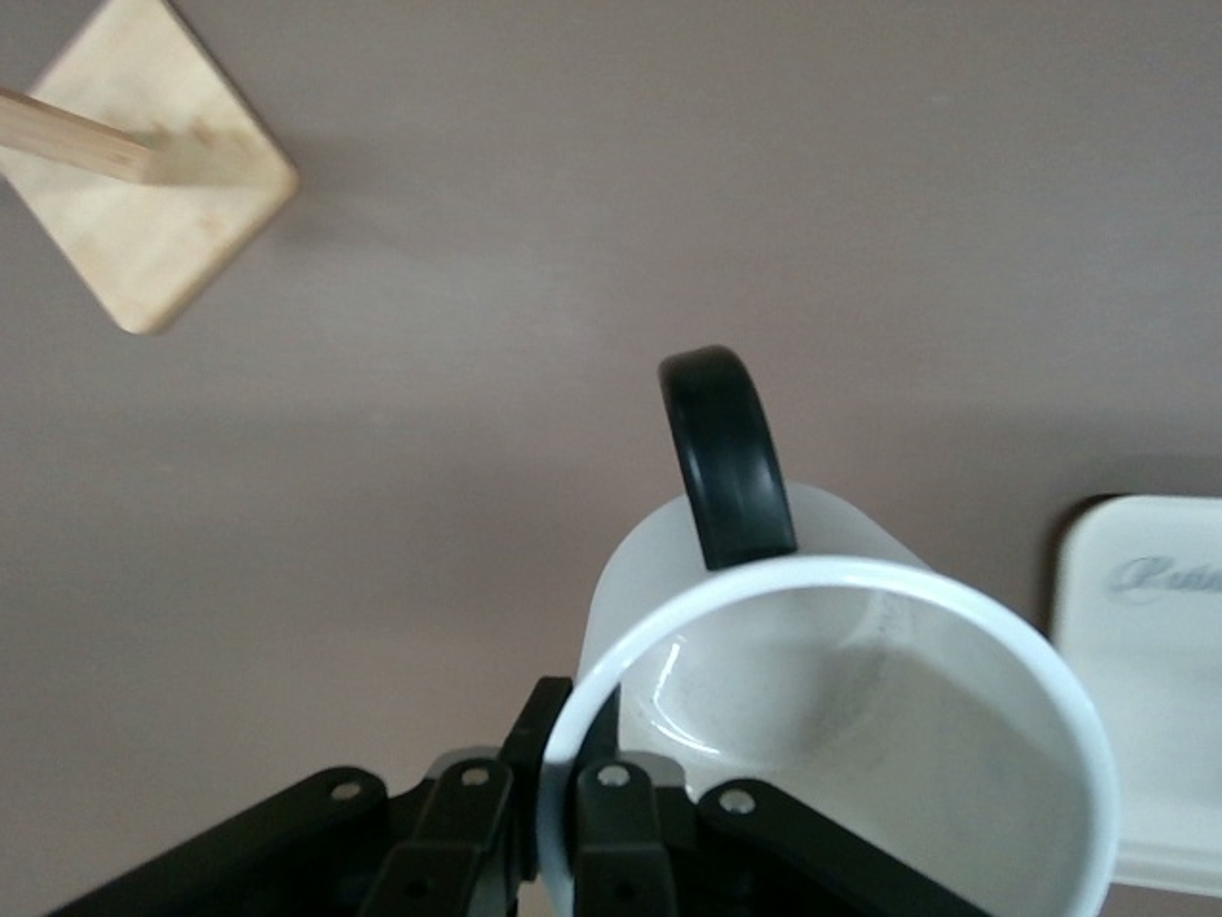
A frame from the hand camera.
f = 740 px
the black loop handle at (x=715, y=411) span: 0.034 m
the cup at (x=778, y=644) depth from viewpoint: 0.195 m
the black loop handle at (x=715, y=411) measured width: 0.014 m
